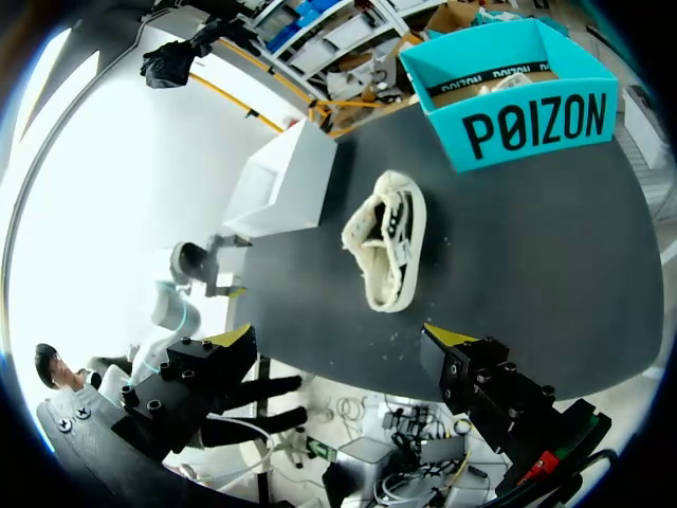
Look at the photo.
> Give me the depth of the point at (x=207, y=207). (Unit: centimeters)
152.2 cm.
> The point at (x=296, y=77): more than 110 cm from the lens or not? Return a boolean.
True
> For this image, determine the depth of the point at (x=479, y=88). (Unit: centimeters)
35.2 cm.
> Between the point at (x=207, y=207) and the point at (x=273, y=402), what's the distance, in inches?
66.7 in.
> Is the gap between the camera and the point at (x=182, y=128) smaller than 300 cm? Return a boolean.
True
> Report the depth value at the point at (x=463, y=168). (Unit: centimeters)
34.7 cm.
